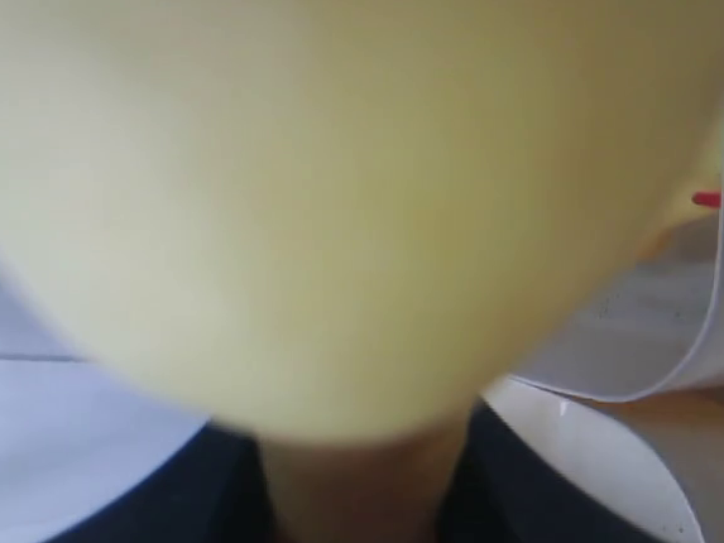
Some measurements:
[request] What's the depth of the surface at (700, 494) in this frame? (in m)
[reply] 0.228 m
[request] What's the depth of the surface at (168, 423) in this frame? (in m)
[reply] 0.586 m
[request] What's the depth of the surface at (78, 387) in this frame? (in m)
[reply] 0.552 m
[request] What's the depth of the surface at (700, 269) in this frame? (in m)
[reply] 0.384 m
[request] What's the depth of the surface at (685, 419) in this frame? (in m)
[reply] 0.257 m
